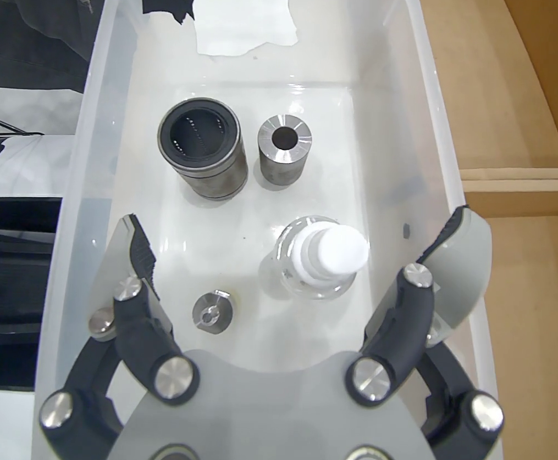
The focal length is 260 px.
Determine the distance from the white paper scrap @ (243, 22) to the little steel fitting @ (211, 310). Give it in inches. A rough figure will do. Answer: ~8 inches
More than 5 inches between the camera and the little steel fitting @ (211, 310)? (Y/N) Answer: Y
Check whether the distance from the camera to the point @ (284, 149) exceeds 5 inches. (Y/N) Answer: Y
ok so the white paper scrap @ (243, 22) and the surface at (518, 163), which one is further away from the camera in this shot Answer: The surface at (518, 163)
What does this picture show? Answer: A robot gripper is held over a pale plastic bin containing a few metal cylindrical parts and a clear bottle with a white cap.
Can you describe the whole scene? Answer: The view looks down past the open fingers of a gray and black gripper into a whitish plastic bin. Inside are three round metal parts of different sizes and a clear bottle with a white top, with torn-looking white and black pieces at the far end. Brown cardboard-like surfaces are to the right of the bin, and dark and white items are to its left.
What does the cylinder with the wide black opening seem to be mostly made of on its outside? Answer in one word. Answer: Metal
